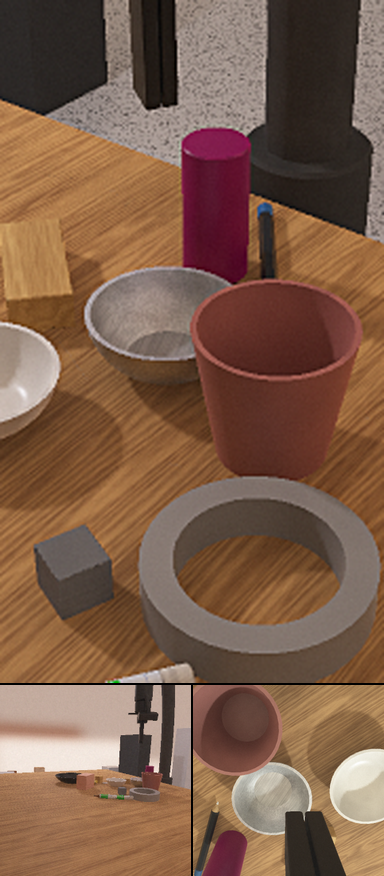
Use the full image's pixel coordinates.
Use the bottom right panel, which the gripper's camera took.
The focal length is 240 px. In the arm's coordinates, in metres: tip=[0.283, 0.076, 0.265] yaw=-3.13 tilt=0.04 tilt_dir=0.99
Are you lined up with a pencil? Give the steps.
Pencil: pixel (207, 840)
Spot straight below the gripper: (290, 739)
Error right in the image ~ -0.107 m
Error up in the image ~ -0.131 m
Image right, in the arm's axes = (cos(yaw), sin(yaw)) = (cos(-3.13), sin(-3.13)) = (-1.000, -0.012)
Image up, in the arm's axes = (-sin(yaw), cos(yaw)) = (0.012, -1.000)
Move = error right * image right + error up * image up = -0.107 * (-1.000, -0.012) + (-0.131) * (0.012, -1.000) = (0.105, 0.132) m
Target = tip + move = (0.283, 0.076) + (0.105, 0.132) = (0.388, 0.208) m
Distance to move = sqrt(0.105**2 + 0.132**2) = 0.169 m
Lined up (within 0.02 m)? 0.169 >= 0.02, so no
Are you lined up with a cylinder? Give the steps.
Cylinder: pixel (227, 855)
Spot straight below the gripper: (290, 739)
Error right in the image ~ -0.070 m
Error up in the image ~ -0.122 m
Image right, in the arm's axes = (cos(yaw), sin(yaw)) = (cos(-3.13), sin(-3.13)) = (-1.000, -0.012)
Image up, in the arm's axes = (-sin(yaw), cos(yaw)) = (0.012, -1.000)
Move = error right * image right + error up * image up = -0.070 * (-1.000, -0.012) + (-0.122) * (0.012, -1.000) = (0.069, 0.123) m
Target = tip + move = (0.283, 0.076) + (0.069, 0.123) = (0.352, 0.199) m
Distance to move = sqrt(0.069**2 + 0.123**2) = 0.141 m
Lined up (within 0.02 m)? 0.141 >= 0.02, so no
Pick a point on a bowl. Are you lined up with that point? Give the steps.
Bowl: pixel (270, 797)
Spot straight below the gripper: (290, 739)
Error right in the image ~ -0.024 m
Error up in the image ~ -0.072 m
Image right, in the arm's axes = (cos(yaw), sin(yaw)) = (cos(-3.13), sin(-3.13)) = (-1.000, -0.012)
Image up, in the arm's axes = (-sin(yaw), cos(yaw)) = (0.012, -1.000)
Move = error right * image right + error up * image up = -0.024 * (-1.000, -0.012) + (-0.072) * (0.012, -1.000) = (0.023, 0.072) m
Target = tip + move = (0.283, 0.076) + (0.023, 0.072) = (0.306, 0.148) m
Distance to move = sqrt(0.023**2 + 0.072**2) = 0.076 m
Lined up (within 0.02 m)? 0.076 >= 0.02, so no
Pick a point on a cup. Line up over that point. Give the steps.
Cup: pixel (232, 726)
Spot straight below the gripper: (290, 739)
Error right in the image ~ -0.065 m
Error up in the image ~ 0.015 m
Image right, in the arm's axes = (cos(yaw), sin(yaw)) = (cos(-3.13), sin(-3.13)) = (-1.000, -0.012)
Image up, in the arm's axes = (-sin(yaw), cos(yaw)) = (0.012, -1.000)
Move = error right * image right + error up * image up = -0.065 * (-1.000, -0.012) + 0.015 * (0.012, -1.000) = (0.065, -0.014) m
Target = tip + move = (0.283, 0.076) + (0.065, -0.014) = (0.348, 0.062) m
Distance to move = sqrt(0.065**2 + (-0.014)**2) = 0.066 m
Already lined up (within 0.02 m)? 0.066 >= 0.02, so no
